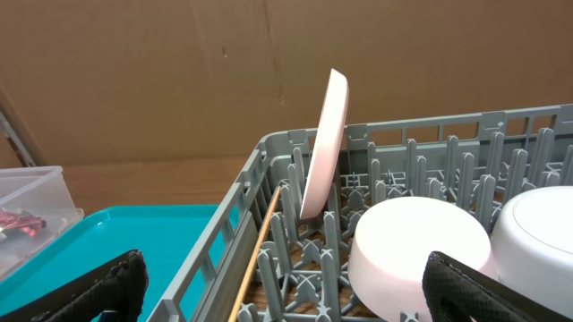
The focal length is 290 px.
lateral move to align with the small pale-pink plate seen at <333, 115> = right by 5 centimeters
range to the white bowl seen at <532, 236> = 20 centimeters
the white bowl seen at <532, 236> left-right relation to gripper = right
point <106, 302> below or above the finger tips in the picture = below
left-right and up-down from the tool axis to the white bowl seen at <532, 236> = right by 17 centimeters, down by 6 centimeters
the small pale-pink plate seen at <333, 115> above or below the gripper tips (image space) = above
